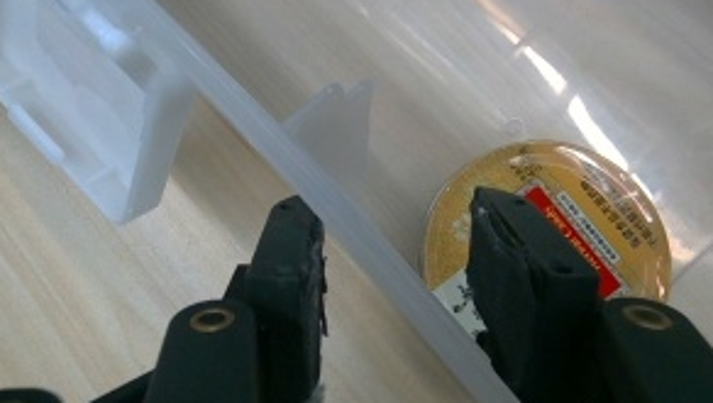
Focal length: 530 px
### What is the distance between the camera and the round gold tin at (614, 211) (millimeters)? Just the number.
134

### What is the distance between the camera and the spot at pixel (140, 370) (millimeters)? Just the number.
173

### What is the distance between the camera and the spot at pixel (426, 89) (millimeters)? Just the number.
186

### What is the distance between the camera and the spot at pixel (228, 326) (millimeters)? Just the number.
69

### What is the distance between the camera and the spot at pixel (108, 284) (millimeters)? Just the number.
178

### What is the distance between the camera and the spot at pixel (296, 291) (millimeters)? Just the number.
74

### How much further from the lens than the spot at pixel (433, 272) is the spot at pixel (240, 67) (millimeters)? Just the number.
56

